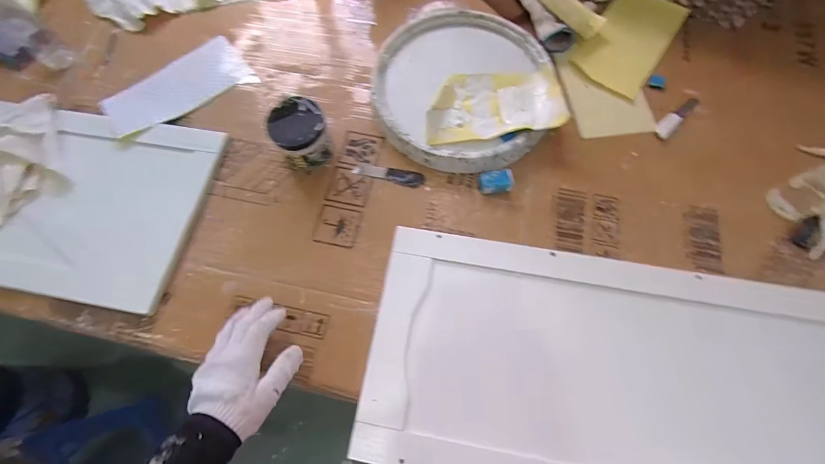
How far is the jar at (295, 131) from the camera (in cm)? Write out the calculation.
Endpoints: (300, 95), (300, 168)
Physical size: about 10.9 cm
Size in the image = 168 - 95 = 73 px
Focal length: about 370 px
Distance from the camera = focal length * physical size / size in the image = 370 * 10.9 / 73 = 55.2 cm
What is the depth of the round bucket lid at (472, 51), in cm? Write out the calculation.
Endpoints: (374, 66), (552, 64)
Physical size: about 29.5 cm
Size in the image = sqrt((552 - 374)^2 + (66 - 64)^2) = 178 px
Distance from the camera = focal length * physical size / size in the image = 370 * 29.5 / 178 = 61.3 cm
